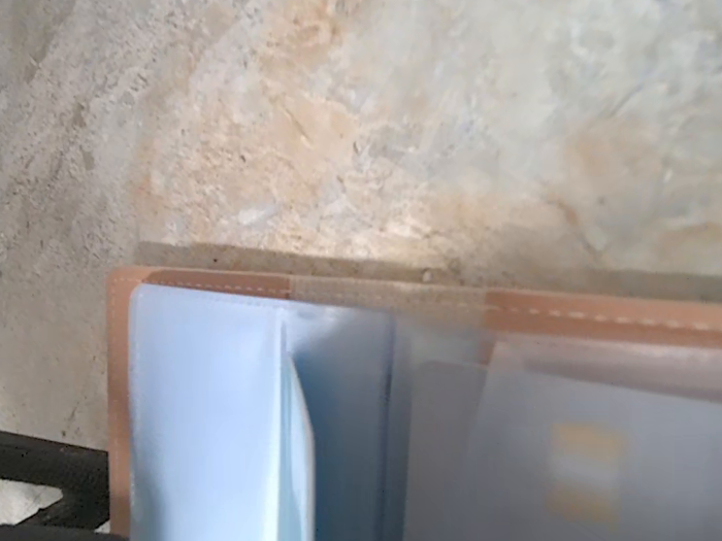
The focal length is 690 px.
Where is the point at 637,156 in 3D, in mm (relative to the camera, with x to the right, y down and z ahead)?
(37, -14, 97)

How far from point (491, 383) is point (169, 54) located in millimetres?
114

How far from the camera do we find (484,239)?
113 millimetres

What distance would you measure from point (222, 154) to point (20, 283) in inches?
4.40

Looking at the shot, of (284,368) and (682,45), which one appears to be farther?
(284,368)

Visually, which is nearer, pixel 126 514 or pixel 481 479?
pixel 481 479

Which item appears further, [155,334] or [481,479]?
[155,334]

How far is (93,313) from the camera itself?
0.193 metres

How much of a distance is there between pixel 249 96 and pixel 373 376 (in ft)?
0.221

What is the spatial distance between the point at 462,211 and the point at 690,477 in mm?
50

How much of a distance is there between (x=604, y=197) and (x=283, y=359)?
2.42 inches

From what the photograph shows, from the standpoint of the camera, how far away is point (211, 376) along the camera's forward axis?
5.54 inches

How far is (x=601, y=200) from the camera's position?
0.100 metres

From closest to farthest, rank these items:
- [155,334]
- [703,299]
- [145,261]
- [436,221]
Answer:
[703,299], [436,221], [155,334], [145,261]

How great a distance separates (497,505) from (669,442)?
0.026 m

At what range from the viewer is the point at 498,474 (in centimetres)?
10.1

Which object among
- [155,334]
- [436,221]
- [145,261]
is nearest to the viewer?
[436,221]

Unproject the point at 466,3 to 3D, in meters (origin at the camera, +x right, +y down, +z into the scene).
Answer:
(0.016, -0.039, 0.116)

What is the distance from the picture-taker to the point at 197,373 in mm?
143

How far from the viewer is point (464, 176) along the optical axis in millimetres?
115

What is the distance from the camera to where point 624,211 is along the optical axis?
0.098 metres

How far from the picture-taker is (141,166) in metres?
0.177

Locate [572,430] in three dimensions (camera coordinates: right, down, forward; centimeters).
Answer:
(2.8, 2.0, 9.4)
